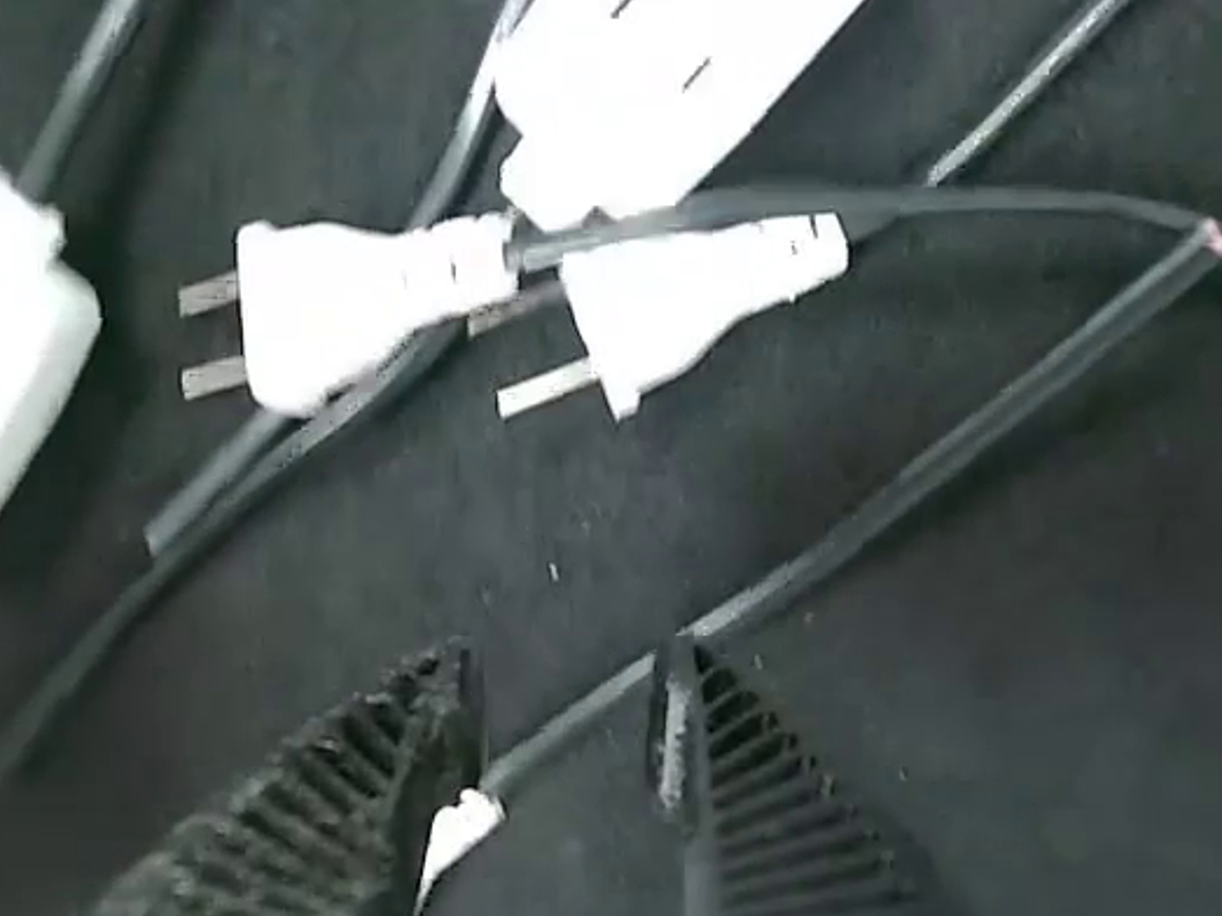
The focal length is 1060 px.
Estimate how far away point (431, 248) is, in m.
0.138
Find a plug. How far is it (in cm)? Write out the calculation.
Position in the image: (337, 295)
Edges: (242, 321), (468, 312)
Apparent size = √((468 - 242)² + (321 - 312)²) = 226 px
Actual size ≈ 3.1 cm
Distance = focal length · actual size / apparent size = 1060 · 3.1 / 226 = 14.5 cm
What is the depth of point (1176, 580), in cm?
15.7
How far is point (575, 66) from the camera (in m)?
0.131
